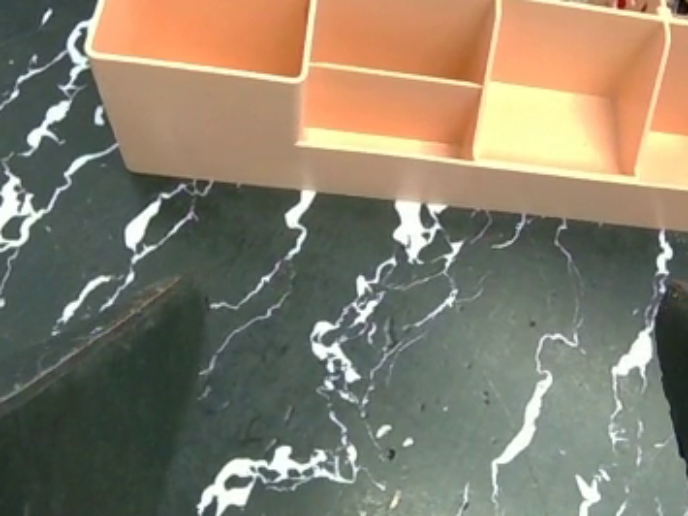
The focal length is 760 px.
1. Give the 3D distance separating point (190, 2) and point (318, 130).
Roughly 8.4 cm.
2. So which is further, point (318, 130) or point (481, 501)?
point (318, 130)
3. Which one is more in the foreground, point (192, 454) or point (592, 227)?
Looks like point (192, 454).
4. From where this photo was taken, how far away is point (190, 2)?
I'd estimate 34.3 cm.
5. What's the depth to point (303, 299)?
Its depth is about 35.6 cm.
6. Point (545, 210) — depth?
37.8 cm or so.
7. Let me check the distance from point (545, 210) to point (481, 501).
Best guess: 14.4 cm.
